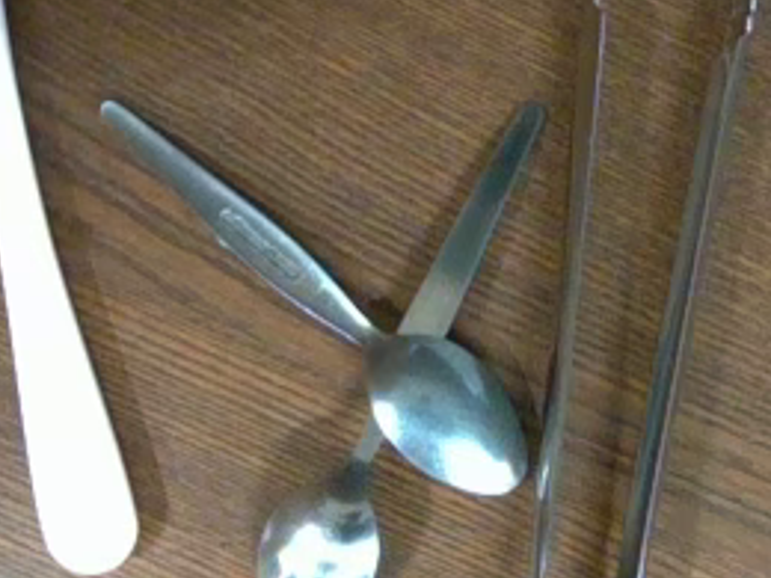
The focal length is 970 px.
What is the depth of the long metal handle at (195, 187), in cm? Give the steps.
True size: about 8.5 cm
Edges: (101, 106), (368, 336)
Apparent size = sqrt((368 - 101)^2 + (336 - 106)^2) = 352 px
Depth = focal length * true size / apparent size = 970 * 8.5 / 352 = 23.4 cm
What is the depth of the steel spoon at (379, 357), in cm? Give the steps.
True size: about 12.0 cm
Edges: (136, 155), (521, 475)
Apparent size = sqrt((521 - 136)^2 + (475 - 155)^2) = 501 px
Depth = focal length * true size / apparent size = 970 * 12.0 / 501 = 23.2 cm
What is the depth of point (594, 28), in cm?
23.5
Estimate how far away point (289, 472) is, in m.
0.230
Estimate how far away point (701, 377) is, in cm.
23.3
